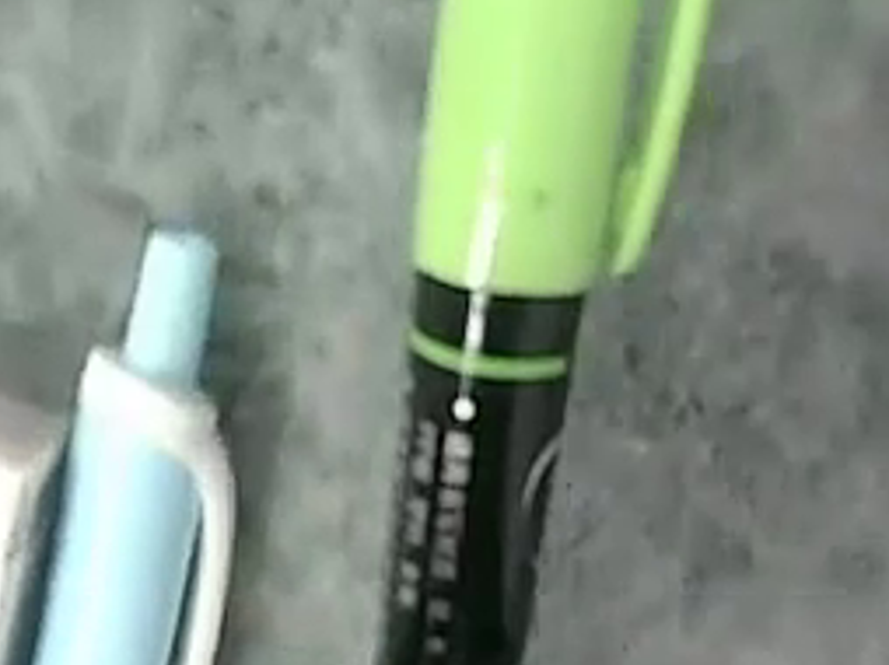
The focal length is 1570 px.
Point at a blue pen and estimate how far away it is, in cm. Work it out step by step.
Location: (141, 551)
Endpoints: (53, 561), (225, 591)
Size in pixels = √((225 − 53)² + (591 − 561)²) = 175 px
Real size ≈ 1.4 cm
Depth = focal length × real size / size in pixels = 1570 × 1.4 / 175 = 12.6 cm
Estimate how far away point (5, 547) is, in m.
0.12
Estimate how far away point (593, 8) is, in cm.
9.6
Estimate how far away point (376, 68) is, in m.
0.12
